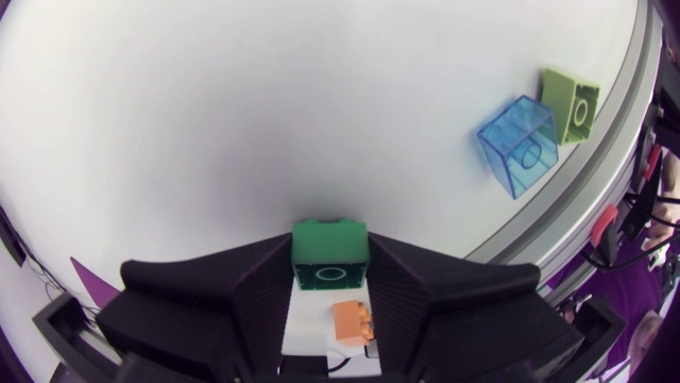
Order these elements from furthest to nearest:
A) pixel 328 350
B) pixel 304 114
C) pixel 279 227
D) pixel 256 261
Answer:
pixel 328 350, pixel 279 227, pixel 304 114, pixel 256 261

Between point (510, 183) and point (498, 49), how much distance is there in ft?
0.179

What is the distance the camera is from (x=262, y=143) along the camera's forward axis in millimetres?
89

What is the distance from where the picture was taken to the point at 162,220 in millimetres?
111

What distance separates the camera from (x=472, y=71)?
0.076 meters

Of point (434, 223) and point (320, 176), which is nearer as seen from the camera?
point (320, 176)

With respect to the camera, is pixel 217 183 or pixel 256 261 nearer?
pixel 256 261

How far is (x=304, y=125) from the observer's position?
8.6cm

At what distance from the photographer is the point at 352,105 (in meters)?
0.083

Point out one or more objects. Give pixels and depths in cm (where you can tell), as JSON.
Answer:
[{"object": "clear blue brick", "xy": [520, 144]}, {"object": "lime brick", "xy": [567, 104]}, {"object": "dark green duplo brick", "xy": [330, 253], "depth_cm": 9.0}]

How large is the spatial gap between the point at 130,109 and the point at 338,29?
0.091 meters

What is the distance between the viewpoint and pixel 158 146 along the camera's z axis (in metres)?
0.086

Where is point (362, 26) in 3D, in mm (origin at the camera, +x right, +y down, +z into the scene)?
(11, -48, 67)

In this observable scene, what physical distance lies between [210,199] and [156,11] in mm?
87

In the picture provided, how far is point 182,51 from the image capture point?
0.217 feet

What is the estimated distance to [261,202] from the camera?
0.106m

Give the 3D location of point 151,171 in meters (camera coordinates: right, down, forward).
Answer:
(-0.086, -0.001, 0.093)

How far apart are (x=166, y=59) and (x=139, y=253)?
0.479ft
